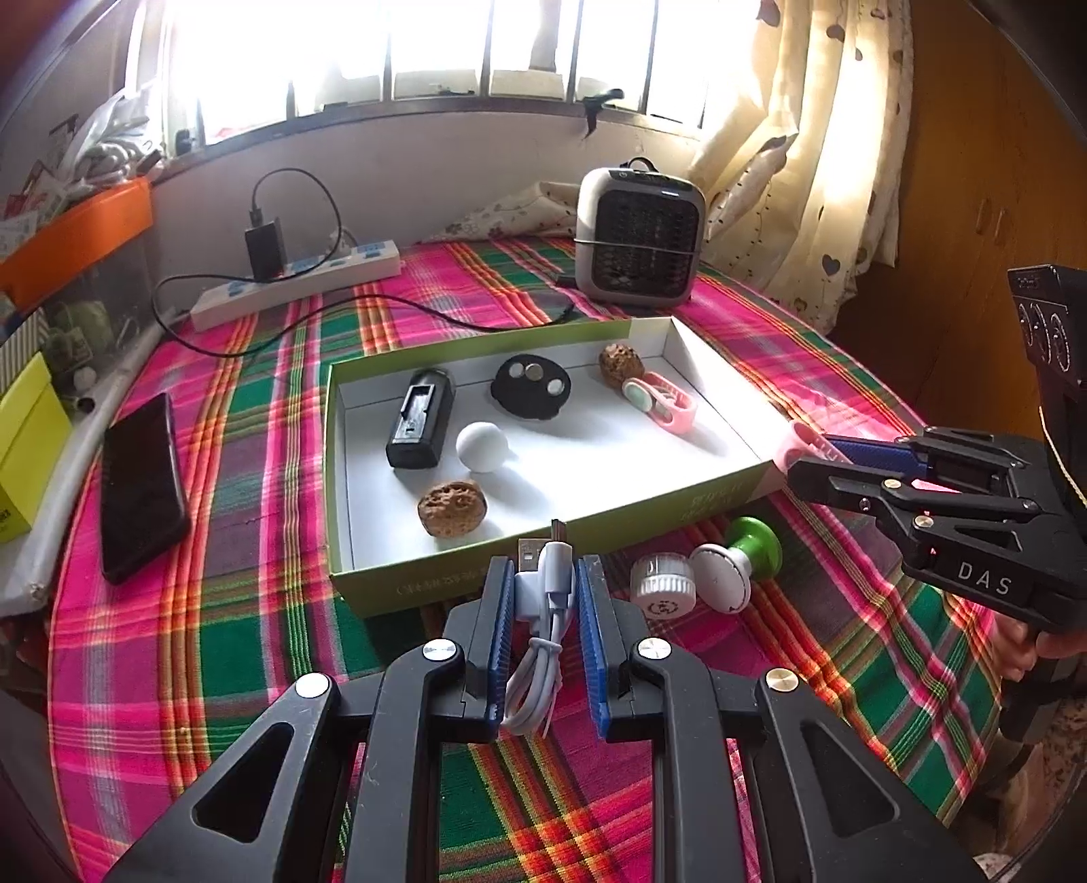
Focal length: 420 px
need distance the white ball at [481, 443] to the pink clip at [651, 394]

About 113 mm.

